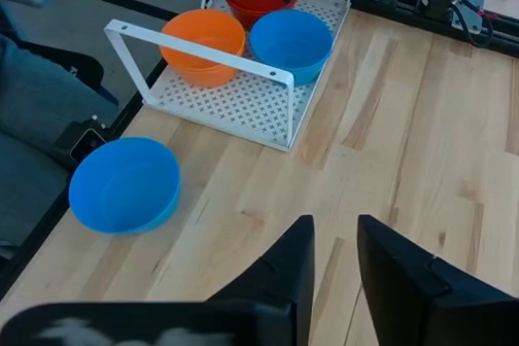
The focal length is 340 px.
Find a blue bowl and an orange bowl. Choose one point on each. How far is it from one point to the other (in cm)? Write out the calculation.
Blue bowl: pixel (124, 189), depth: about 41.5 cm
Orange bowl: pixel (206, 27), depth: about 50.1 cm
Gap across the image: about 25.3 cm
Depth gap = 50.1 - 41.5 = 8.6 cm
Distance = sqrt(gap across the image^2 + depth gap^2) = sqrt(25.3^2 + 8.6^2) = 26.7 cm
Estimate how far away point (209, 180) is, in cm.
43.4
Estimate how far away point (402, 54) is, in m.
0.561
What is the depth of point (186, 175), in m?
0.435
